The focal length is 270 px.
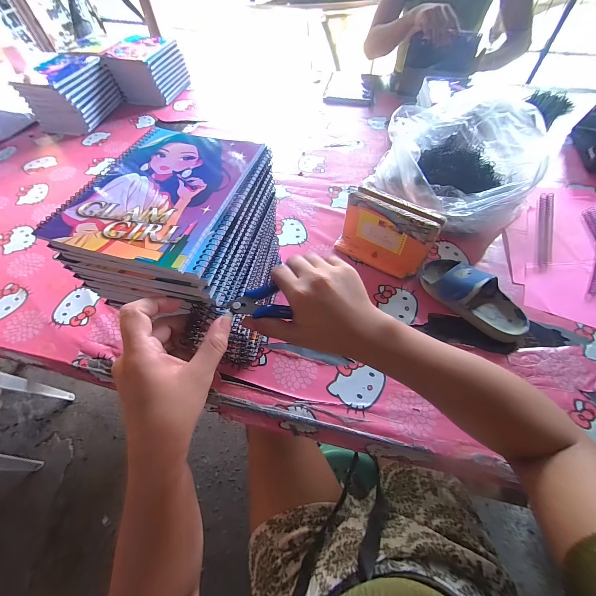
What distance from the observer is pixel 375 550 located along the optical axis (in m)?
0.357

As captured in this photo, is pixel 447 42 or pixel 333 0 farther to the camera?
pixel 333 0

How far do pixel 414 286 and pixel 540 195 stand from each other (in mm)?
427

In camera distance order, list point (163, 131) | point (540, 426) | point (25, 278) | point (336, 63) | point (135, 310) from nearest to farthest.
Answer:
point (135, 310), point (540, 426), point (163, 131), point (25, 278), point (336, 63)

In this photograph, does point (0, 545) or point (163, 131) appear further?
point (0, 545)

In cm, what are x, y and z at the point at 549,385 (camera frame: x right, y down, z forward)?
(36.3, 12.6, 39.2)

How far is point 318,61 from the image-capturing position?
1.467 m

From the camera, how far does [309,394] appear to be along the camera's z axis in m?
0.393

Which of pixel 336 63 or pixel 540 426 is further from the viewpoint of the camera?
pixel 336 63

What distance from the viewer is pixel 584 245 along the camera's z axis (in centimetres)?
54.2

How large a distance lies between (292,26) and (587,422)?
195.6 cm

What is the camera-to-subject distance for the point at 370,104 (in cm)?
87.7

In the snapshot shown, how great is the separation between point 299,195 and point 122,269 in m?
0.478

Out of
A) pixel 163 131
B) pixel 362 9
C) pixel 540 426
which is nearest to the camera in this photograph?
pixel 540 426

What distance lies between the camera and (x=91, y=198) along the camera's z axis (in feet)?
0.876

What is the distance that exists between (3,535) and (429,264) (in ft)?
5.648

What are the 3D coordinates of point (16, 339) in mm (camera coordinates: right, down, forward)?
(-466, 69, 449)

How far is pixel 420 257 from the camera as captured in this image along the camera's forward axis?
1.629 feet

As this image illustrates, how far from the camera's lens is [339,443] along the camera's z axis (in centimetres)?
41.3

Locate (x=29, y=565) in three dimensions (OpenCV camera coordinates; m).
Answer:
(-0.962, 0.960, 0.972)

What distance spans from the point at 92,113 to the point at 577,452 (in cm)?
122.1

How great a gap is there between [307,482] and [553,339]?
46.8 centimetres

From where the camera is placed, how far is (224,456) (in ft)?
3.608
